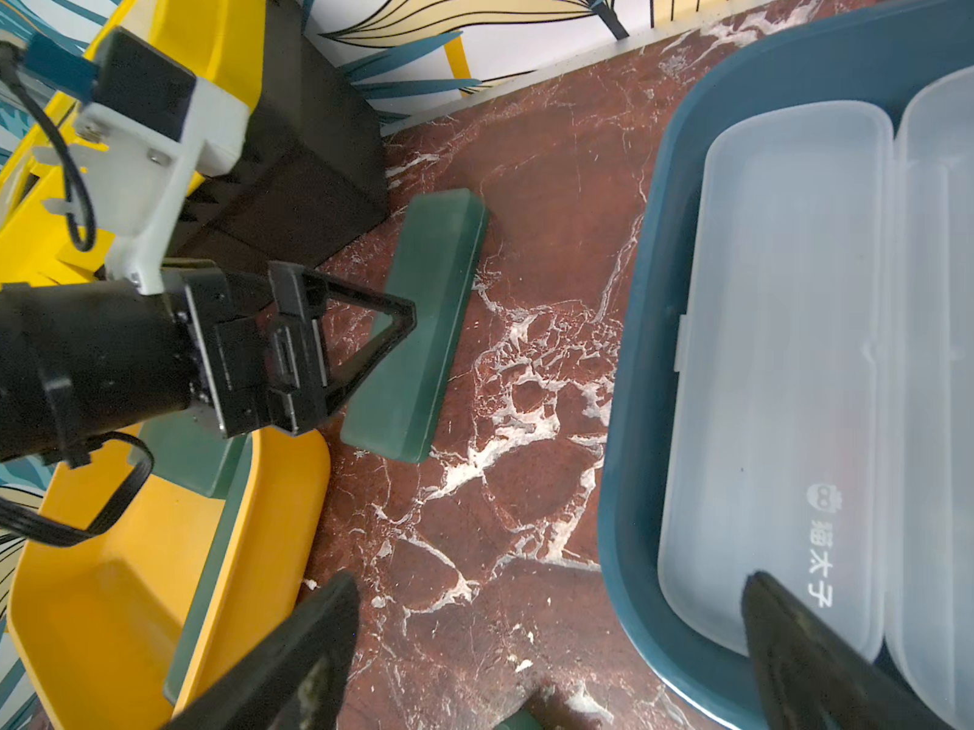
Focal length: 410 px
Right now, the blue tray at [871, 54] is 23cm from the gripper tips.
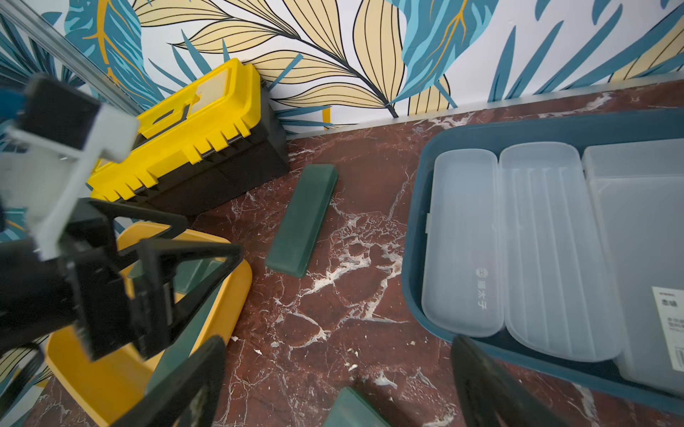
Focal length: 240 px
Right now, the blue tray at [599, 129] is 36cm from the gripper tips.
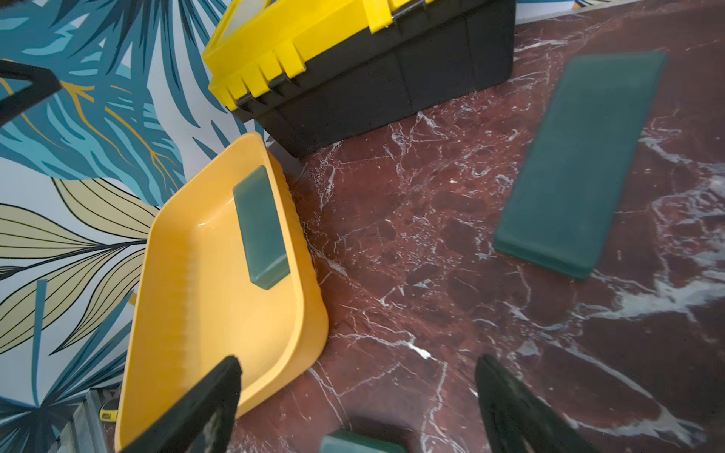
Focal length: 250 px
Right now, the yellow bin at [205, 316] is 36cm from the gripper tips.
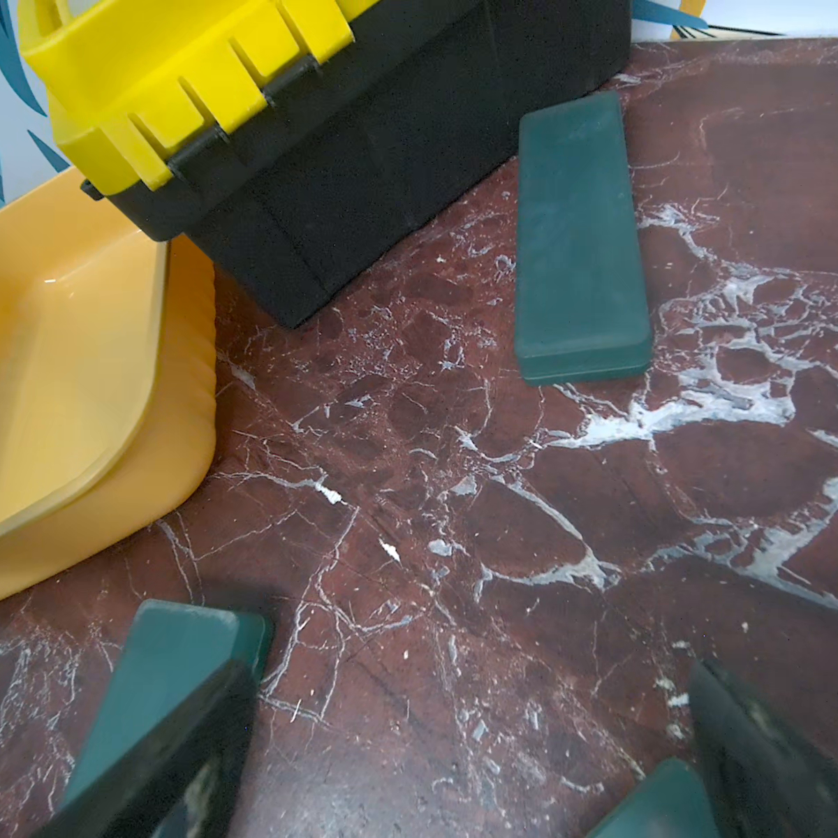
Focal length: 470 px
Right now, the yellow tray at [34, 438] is 45cm from the gripper tips.
